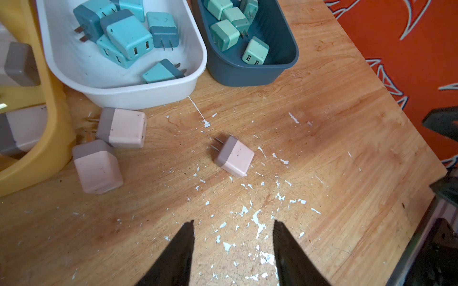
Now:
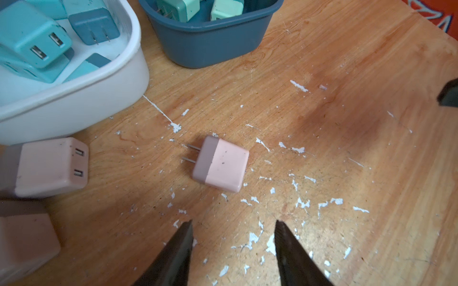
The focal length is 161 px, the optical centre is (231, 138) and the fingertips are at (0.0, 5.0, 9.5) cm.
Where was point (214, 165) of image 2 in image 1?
[232, 155]
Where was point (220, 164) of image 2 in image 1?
[236, 156]
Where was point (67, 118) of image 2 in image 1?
[146, 100]
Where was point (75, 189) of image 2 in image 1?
[136, 147]
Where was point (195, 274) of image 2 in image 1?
[205, 222]
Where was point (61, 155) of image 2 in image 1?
[138, 122]
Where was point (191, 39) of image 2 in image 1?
[230, 69]
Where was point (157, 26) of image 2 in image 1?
[212, 54]
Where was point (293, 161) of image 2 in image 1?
[279, 168]
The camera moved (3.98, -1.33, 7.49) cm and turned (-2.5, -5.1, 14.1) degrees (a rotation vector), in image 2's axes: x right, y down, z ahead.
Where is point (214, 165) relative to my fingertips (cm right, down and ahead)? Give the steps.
Match in image 1: (232, 155)
Lens distortion: small
Without the rotation = (232, 155) rotated by (2.5, 5.1, -14.1) degrees = (249, 146)
Shift in x = 249 - 214 = 35 px
Pixels from centre = 249 - 231 = 18 px
Depth = (focal length * move right - pixels from centre * move ahead) / shift = (161 * 3.98 - 18 * 7.49) / 35 = (640.78 - 134.82) / 35 = 505.96 / 35 = 14.5 cm
Right of the camera = (x - centre x) * depth / focal length = (214 - 231) * 14.5 / 161 = -1.5 cm
Down from the camera = (y - centre y) * depth / focal length = (165 - 138) * 14.5 / 161 = 2.4 cm
From the fingertips = (right, down, depth) - fingertips = (-1.5, 2.4, 14.5) - (0.0, 5.0, 9.5) = (-1.5, -2.6, 5.0) cm
Between the fingers? no
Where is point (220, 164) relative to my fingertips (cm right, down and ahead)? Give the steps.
Match in image 1: (236, 156)
Lens distortion: small
Without the rotation = (236, 156) rotated by (2.5, 5.1, -14.1) degrees = (254, 146)
Shift in x = 254 - 220 = 34 px
Pixels from centre = 254 - 231 = 23 px
Depth = (focal length * move right - pixels from centre * move ahead) / shift = (161 * 3.98 - 23 * 7.49) / 34 = (640.78 - 172.27) / 34 = 468.51 / 34 = 13.8 cm
Right of the camera = (x - centre x) * depth / focal length = (220 - 231) * 13.8 / 161 = -0.9 cm
Down from the camera = (y - centre y) * depth / focal length = (164 - 138) * 13.8 / 161 = 2.2 cm
From the fingertips = (right, down, depth) - fingertips = (-0.9, 2.2, 13.8) - (0.0, 5.0, 9.5) = (-0.9, -2.8, 4.3) cm
Between the fingers? no
